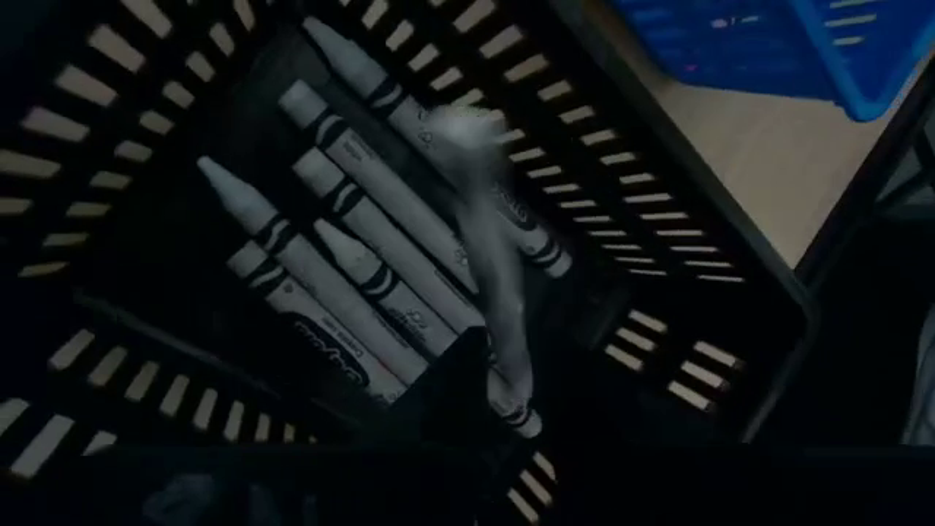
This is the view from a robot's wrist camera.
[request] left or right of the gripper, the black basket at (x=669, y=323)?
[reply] The black basket at (x=669, y=323)? right.
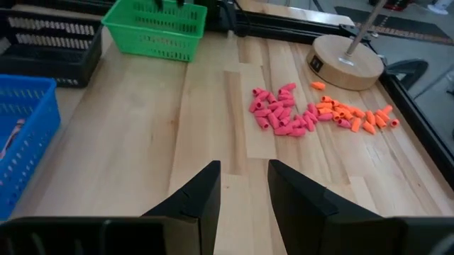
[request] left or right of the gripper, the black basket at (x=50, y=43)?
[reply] The black basket at (x=50, y=43)? left.
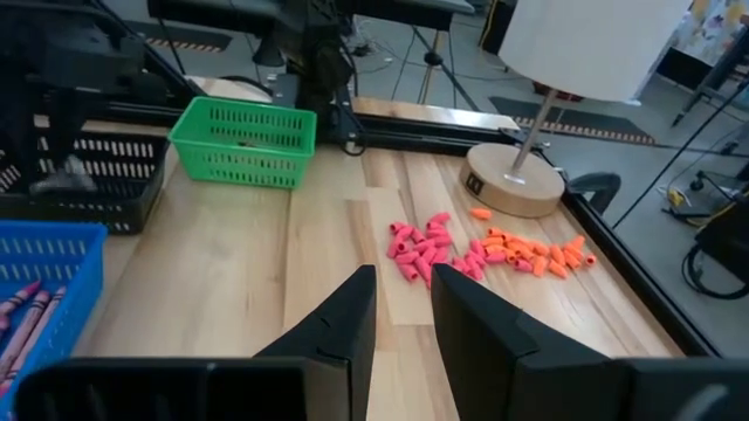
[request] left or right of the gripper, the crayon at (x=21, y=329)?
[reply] The crayon at (x=21, y=329)? left.
